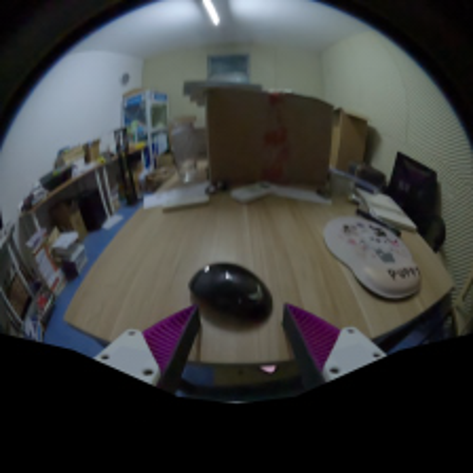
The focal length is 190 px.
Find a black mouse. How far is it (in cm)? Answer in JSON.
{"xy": [226, 288], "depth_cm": 20.1}
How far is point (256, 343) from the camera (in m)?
0.17
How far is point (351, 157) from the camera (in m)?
1.85
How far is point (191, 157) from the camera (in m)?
0.60
